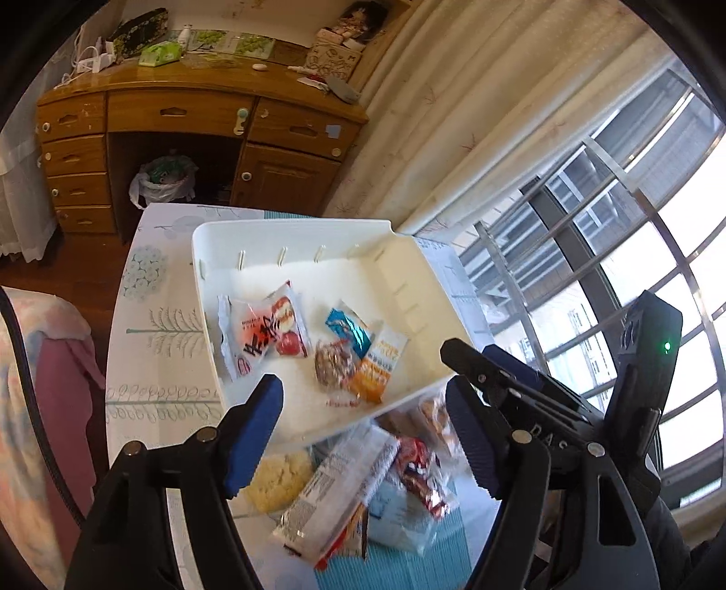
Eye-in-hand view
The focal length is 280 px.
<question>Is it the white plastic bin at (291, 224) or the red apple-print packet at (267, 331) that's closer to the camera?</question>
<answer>the red apple-print packet</answer>
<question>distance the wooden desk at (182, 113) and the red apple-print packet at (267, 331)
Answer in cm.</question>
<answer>75.2 cm</answer>
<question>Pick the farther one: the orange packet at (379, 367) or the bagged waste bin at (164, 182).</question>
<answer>the bagged waste bin</answer>
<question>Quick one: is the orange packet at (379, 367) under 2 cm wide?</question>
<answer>no</answer>
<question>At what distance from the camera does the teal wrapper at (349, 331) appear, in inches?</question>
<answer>14.3 in</answer>
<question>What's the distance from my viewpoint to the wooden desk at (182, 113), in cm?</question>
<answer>52.6 cm</answer>
